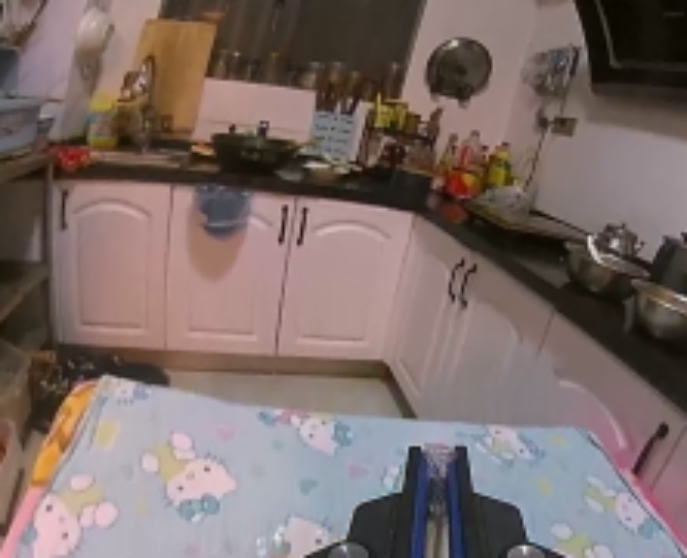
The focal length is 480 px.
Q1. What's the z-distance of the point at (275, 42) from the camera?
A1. 1.97 m

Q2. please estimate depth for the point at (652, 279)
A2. 1.02 m

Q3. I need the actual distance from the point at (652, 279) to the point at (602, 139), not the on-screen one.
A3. 0.73 m

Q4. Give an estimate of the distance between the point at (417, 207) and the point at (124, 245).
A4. 0.99 m

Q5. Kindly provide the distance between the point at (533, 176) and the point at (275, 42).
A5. 1.27 m

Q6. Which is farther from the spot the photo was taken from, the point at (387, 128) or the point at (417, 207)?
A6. the point at (387, 128)

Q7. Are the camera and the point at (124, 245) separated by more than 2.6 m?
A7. no

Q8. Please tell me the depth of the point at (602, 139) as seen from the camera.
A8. 1.51 m

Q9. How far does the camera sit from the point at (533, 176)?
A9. 1.89 m

